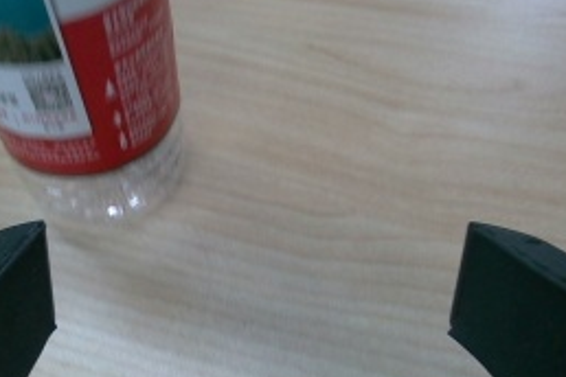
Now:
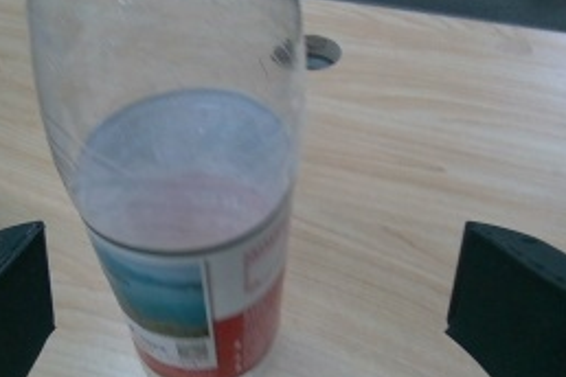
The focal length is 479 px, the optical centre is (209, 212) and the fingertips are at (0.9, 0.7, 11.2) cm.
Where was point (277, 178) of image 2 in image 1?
out of view
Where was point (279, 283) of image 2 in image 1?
[159, 2]
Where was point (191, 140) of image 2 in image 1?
out of view
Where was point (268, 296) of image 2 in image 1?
[140, 6]
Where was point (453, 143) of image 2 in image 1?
out of view
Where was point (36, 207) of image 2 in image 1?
out of view
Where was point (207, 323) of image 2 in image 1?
[51, 25]
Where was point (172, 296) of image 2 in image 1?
out of view
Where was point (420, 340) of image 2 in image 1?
[349, 146]
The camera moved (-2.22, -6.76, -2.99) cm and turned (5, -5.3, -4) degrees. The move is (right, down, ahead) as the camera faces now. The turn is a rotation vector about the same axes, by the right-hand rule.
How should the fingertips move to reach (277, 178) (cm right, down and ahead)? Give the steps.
Match in image 1: out of view, so can't triangulate
Depth by eye ~ 12.1 cm
Right of the camera = (x - centre x) * depth / focal length = (277 - 209) * 12.1 / 479 = 1.7 cm
Down from the camera = (y - centre y) * depth / focal length = (178 - 212) * 12.1 / 479 = -0.9 cm
Offset = (right, down, depth) - fingertips = (1.7, -0.9, 12.1) - (0.9, 0.7, 11.2) = (0.8, -1.6, 0.9) cm
Between the fingers? maybe
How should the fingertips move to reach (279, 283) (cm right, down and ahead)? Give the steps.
Match in image 1: (159, 2)
Lens distortion: small
Corrected for the turn = (159, 2) rotated by (-5, 5.3, 4) degrees = (217, 49)
Shift in y = 49 - 283 = -234 px
Pixels from centre = 49 - 212 = -163 px
Depth = (focal length * move down - pixels from centre * move ahead) / shift = (479 * (-6.76) - (-163) * (-2.99)) / (-234) = (-3238.04 - 487.37) / (-234) = -3725.41 / (-234) = 15.9 cm
Right of the camera = (x - centre x) * depth / focal length = (279 - 209) * 15.9 / 479 = 2.3 cm
Down from the camera = (y - centre y) * depth / focal length = (283 - 212) * 15.9 / 479 = 2.4 cm
Offset = (right, down, depth) - fingertips = (2.3, 2.4, 15.9) - (0.9, 0.7, 11.2) = (1.4, 1.7, 4.7) cm
Between the fingers? no
